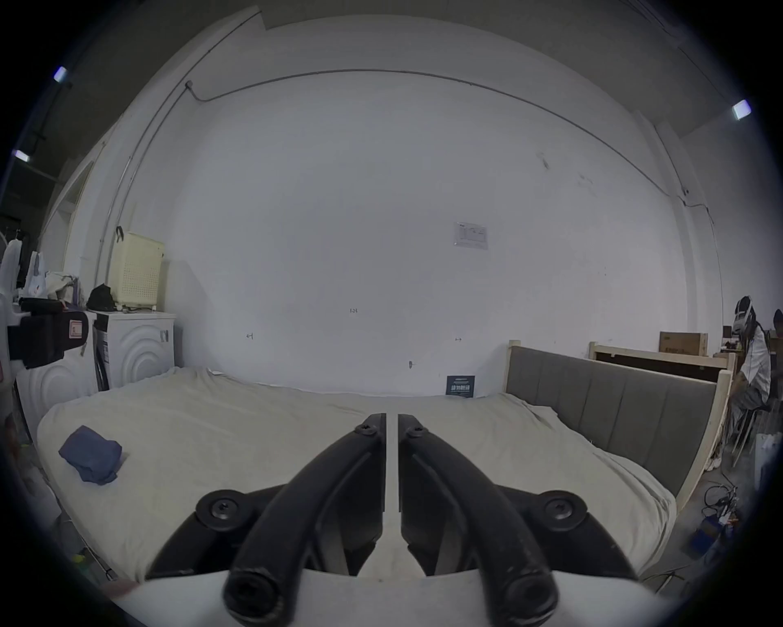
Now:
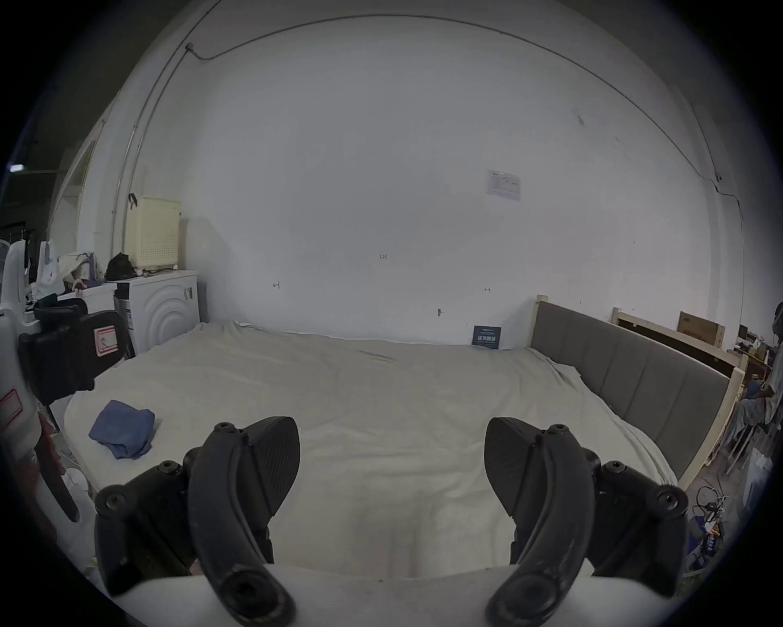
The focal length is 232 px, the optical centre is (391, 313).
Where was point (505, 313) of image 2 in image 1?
[478, 361]
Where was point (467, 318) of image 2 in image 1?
[439, 368]
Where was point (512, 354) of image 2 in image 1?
[486, 401]
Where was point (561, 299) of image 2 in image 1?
[534, 341]
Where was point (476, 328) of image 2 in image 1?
[449, 378]
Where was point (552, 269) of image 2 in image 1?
[523, 313]
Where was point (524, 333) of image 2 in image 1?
[499, 379]
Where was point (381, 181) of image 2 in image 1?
[353, 236]
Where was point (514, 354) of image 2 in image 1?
[488, 401]
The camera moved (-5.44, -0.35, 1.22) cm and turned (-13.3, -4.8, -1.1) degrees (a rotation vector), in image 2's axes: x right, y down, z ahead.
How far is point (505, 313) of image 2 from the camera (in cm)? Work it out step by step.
Same point in image 1: (478, 361)
Lens distortion: too large to triangulate
Depth by eye ≈ 128.4 cm
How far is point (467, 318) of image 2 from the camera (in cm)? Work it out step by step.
Same point in image 1: (439, 368)
Lens distortion: small
With the camera's turn undone = (439, 368) rotated by (13.3, 4.8, 1.1) degrees = (458, 315)
Disparity in x = 458 − 467 = -9 px, too small to triangulate
Depth by eye ≈ 129.8 cm
